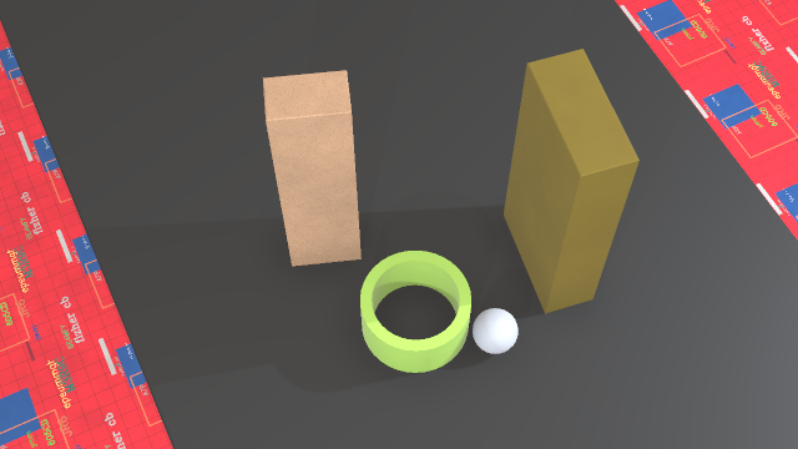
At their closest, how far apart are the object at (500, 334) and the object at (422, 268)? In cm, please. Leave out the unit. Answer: 0.4
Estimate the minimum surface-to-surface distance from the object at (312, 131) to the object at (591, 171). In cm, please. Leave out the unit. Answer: 13.8
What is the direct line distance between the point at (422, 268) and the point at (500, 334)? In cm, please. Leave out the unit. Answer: 9.4
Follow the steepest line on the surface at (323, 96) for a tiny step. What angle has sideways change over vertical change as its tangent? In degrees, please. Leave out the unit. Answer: 90
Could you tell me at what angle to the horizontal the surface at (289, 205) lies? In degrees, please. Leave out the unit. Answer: 90
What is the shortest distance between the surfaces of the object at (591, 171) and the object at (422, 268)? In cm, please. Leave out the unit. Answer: 6.6
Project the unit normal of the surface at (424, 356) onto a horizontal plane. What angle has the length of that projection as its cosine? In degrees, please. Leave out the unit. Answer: 1
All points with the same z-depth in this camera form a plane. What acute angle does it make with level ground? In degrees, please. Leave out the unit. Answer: 30
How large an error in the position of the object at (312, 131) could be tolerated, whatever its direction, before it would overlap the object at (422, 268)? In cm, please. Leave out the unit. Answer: 3.3
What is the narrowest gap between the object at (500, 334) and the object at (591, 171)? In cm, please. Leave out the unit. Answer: 3.4
